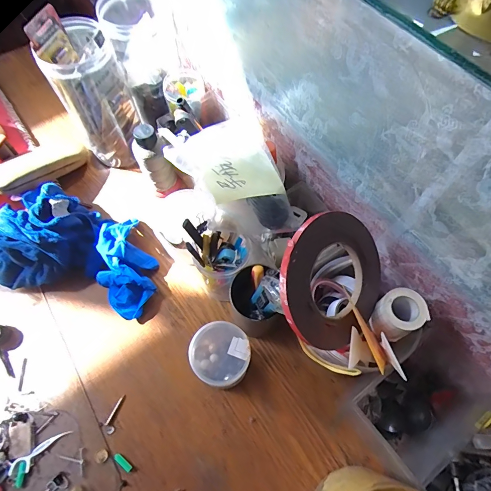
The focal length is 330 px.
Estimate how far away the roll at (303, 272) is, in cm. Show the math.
Endpoints: (330, 211), (330, 350)
Actual size ≈ 14.1 cm
Apparent size = 350 - 211 = 139 px
Distance = focal length * actual size / apparent size = 330 * 14.1 / 139 = 33.5 cm
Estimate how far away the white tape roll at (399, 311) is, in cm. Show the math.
Endpoints: (371, 328), (424, 299)
Actual size ≈ 6.6 cm
Apparent size = sqrt((424 - 371)^2 + (328 - 299)^2) = 60 px
Distance = focal length * actual size / apparent size = 330 * 6.6 / 60 = 36.3 cm
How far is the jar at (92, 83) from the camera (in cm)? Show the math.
Endpoints: (61, 21), (131, 152)
Actual size ≈ 23.7 cm
Apparent size = sqrt((131 - 61)^2 + (152 - 21)^2) = 149 px
Distance = focal length * actual size / apparent size = 330 * 23.7 / 149 = 52.5 cm
